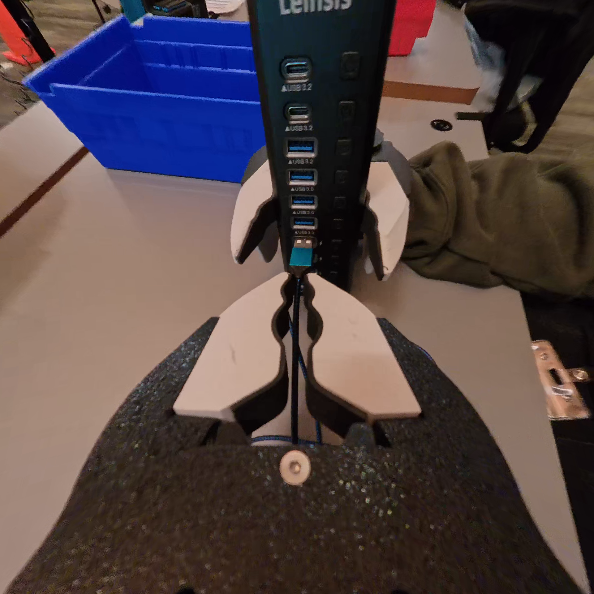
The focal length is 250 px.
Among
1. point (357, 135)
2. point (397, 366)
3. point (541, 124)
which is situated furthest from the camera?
point (541, 124)

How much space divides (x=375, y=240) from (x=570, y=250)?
225 mm

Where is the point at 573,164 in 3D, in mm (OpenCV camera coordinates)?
(242, -116, 218)

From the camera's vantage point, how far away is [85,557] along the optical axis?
39mm

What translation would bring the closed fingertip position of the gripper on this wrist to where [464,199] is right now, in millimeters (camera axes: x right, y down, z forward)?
(149, -76, 78)

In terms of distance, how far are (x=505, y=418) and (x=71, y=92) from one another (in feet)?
1.673

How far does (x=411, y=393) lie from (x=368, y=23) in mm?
120

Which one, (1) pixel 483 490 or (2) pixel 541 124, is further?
(2) pixel 541 124

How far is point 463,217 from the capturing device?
0.223 m

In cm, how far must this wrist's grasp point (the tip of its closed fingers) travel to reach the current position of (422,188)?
16.3

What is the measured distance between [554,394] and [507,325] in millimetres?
79

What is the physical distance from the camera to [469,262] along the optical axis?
235mm

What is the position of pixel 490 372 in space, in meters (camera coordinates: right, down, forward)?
(0.169, 0.066, 0.217)

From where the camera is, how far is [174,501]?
0.045 m

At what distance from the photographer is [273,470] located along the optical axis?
0.160ft

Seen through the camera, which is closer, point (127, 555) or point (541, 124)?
point (127, 555)

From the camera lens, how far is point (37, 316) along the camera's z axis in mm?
246

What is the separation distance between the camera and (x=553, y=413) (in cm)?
23.1

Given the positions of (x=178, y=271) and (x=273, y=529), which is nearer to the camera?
(x=273, y=529)

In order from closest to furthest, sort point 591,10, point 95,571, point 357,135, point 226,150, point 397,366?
1. point 95,571
2. point 397,366
3. point 357,135
4. point 226,150
5. point 591,10

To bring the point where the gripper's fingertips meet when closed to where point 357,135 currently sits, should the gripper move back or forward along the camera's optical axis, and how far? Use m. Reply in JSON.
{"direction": "back", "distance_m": 0.033}

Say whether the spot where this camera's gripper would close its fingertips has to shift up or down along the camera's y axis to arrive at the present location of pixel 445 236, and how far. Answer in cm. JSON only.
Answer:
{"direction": "up", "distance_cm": 4.4}

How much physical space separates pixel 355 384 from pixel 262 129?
0.933 ft

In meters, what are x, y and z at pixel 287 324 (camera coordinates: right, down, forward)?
(-0.004, 0.012, 0.109)

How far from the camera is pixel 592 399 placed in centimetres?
23.2

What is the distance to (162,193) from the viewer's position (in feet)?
1.086

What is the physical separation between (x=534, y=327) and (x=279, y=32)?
0.341m
